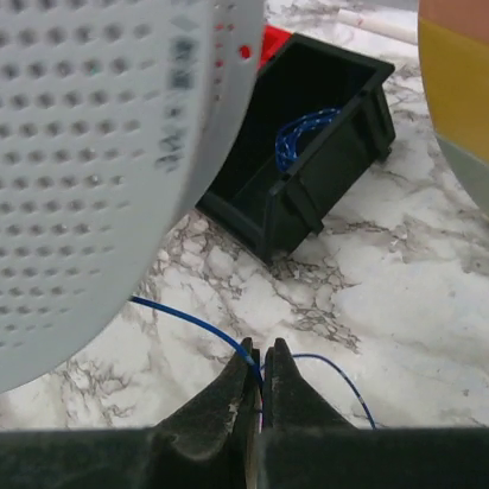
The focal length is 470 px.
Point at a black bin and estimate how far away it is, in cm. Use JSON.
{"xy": [280, 210], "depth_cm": 36.3}
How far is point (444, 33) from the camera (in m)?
0.219
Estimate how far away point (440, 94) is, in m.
0.257
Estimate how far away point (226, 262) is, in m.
0.442
